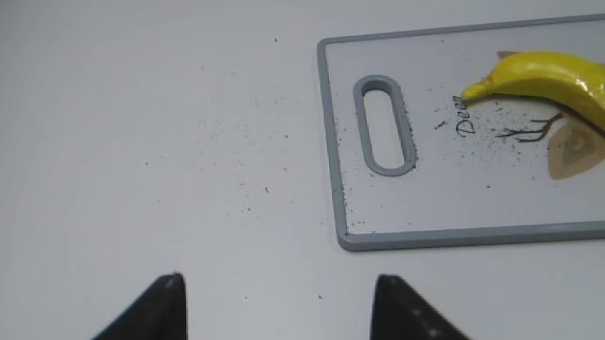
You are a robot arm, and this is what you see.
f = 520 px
Give me the side offset to the cutting board @ (334, 150), measured from the fingertips. Report lengths in inches. Answer: right by 2
how much further forward from the gripper tips to the cutting board @ (334, 150)
Report lengths in inches. Digits only. Answer: 12
